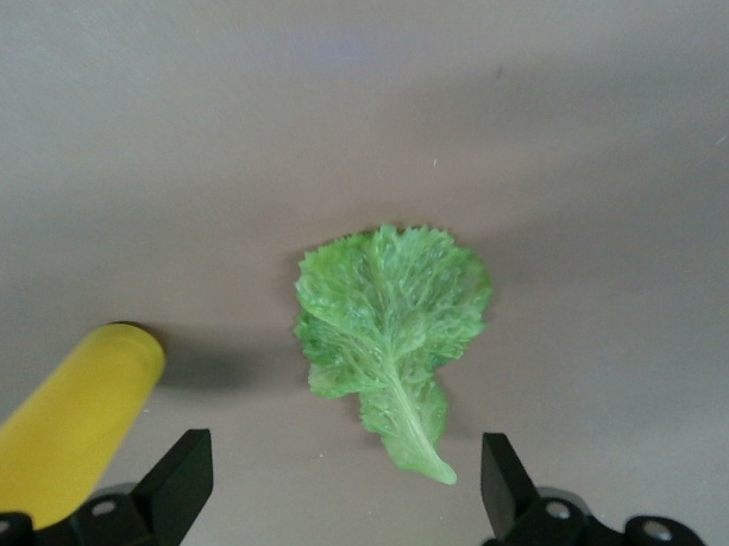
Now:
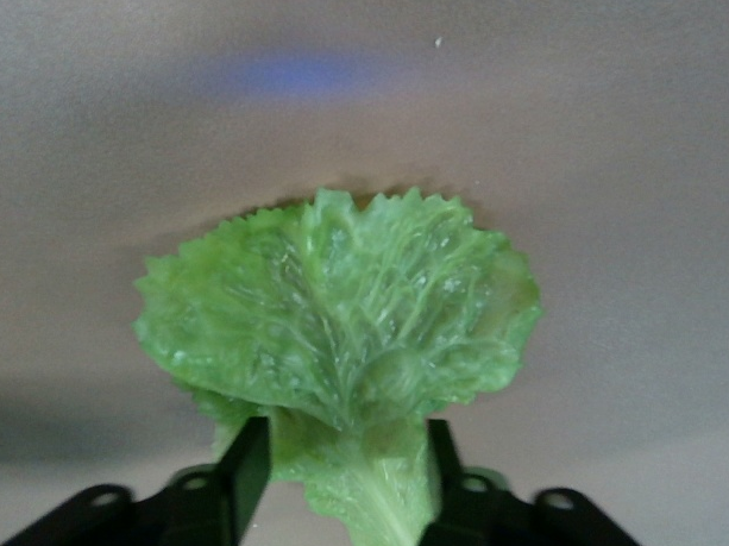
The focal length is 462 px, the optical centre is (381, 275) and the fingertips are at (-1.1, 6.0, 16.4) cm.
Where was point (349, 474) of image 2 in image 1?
[388, 390]
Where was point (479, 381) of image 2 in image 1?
[460, 330]
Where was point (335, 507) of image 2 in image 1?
[379, 417]
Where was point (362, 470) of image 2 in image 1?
[396, 386]
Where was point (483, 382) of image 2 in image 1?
[462, 330]
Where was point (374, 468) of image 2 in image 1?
[402, 384]
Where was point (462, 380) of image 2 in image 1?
[450, 328]
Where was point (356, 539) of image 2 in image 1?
[390, 442]
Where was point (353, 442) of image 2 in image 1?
[391, 364]
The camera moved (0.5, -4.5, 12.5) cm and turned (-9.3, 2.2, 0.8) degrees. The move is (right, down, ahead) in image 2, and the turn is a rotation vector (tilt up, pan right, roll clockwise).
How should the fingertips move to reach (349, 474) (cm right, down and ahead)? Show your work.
Same point in image 1: (388, 390)
Lens distortion: small
Without the rotation = (388, 390) rotated by (9.3, -2.2, -0.8) degrees = (371, 313)
Parallax in y = 313 - 474 = -161 px
Pixels from centre = 313 - 275 = 38 px
Depth = (focal length * move down - pixels from centre * move ahead) / parallax = (462 * (-4.5) - 38 * 12.5) / (-161) = (-2079 - 475) / (-161) = -2554 / (-161) = 15.9 cm
Right of the camera = (x - centre x) * depth / focal length = (349 - 381) * 15.9 / 462 = -1.1 cm
Down from the camera = (y - centre y) * depth / focal length = (474 - 275) * 15.9 / 462 = 6.8 cm
Offset = (right, down, depth) - fingertips = (-1.1, 6.8, 15.9) - (-1.1, 6.0, 16.4) = (0.0, 0.8, -0.5) cm
Is that point where the fingertips would close? yes
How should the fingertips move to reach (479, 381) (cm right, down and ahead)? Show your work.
Same point in image 1: (460, 330)
Lens distortion: small
Without the rotation = (460, 330) rotated by (9.3, -2.2, -0.8) degrees = (442, 254)
Parallax in y = 254 - 381 = -127 px
Pixels from centre = 254 - 275 = -21 px
Depth = (focal length * move down - pixels from centre * move ahead) / parallax = (462 * (-4.5) - (-21) * 12.5) / (-127) = (-2079 - (-262.5)) / (-127) = -1816.5 / (-127) = 14.3 cm
Right of the camera = (x - centre x) * depth / focal length = (479 - 381) * 14.3 / 462 = 3.0 cm
Down from the camera = (y - centre y) * depth / focal length = (381 - 275) * 14.3 / 462 = 3.3 cm
Offset = (right, down, depth) - fingertips = (3.0, 3.3, 14.3) - (-1.1, 6.0, 16.4) = (4.1, -2.7, -2.1) cm
Is that point where the fingertips would close? no
